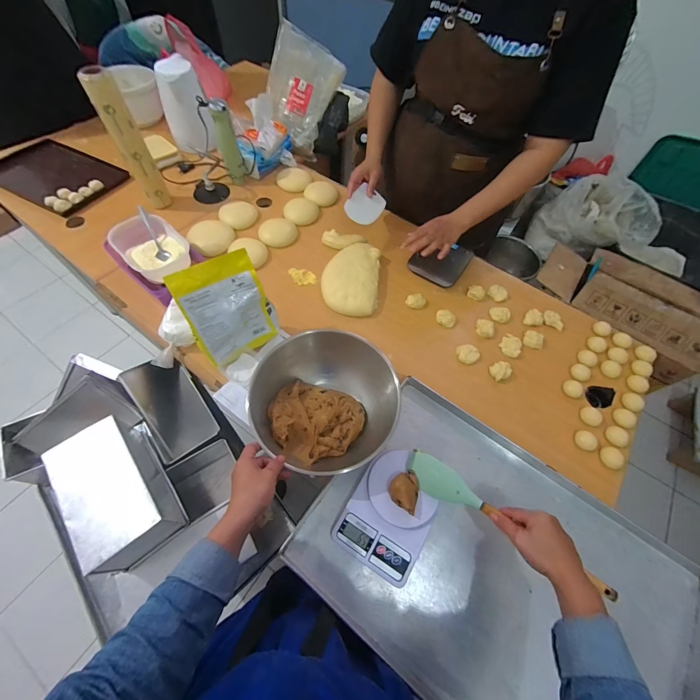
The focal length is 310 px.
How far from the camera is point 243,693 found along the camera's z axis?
0.248 m

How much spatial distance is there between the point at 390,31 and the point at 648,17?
1.406 meters

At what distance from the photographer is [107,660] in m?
0.289

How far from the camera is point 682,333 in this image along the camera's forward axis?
742 millimetres

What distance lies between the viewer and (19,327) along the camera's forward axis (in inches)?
60.89

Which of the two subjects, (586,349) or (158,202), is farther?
(158,202)

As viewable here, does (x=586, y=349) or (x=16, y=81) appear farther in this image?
(x=16, y=81)

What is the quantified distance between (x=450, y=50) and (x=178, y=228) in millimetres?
777

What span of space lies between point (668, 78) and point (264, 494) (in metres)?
2.276

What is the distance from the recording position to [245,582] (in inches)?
26.77

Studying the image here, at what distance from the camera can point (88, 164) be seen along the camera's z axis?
1.041 meters

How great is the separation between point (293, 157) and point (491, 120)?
665mm

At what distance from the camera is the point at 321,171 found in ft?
4.425

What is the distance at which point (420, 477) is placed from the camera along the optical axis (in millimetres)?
540

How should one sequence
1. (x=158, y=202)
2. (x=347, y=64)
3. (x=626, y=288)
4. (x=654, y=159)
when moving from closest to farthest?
(x=626, y=288) → (x=158, y=202) → (x=654, y=159) → (x=347, y=64)

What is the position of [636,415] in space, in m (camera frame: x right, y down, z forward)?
(0.601, 0.138, 0.650)

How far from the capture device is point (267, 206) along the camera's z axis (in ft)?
3.114

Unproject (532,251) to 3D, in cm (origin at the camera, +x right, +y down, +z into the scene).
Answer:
(94.7, -50.9, 160.4)

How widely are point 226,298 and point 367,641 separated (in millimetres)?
617

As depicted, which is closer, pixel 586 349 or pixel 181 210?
pixel 586 349

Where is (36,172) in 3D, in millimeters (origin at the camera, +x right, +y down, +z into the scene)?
(-972, -550, 961)

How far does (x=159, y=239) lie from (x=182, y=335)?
0.967 ft

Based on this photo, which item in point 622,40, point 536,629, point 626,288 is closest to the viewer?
point 536,629
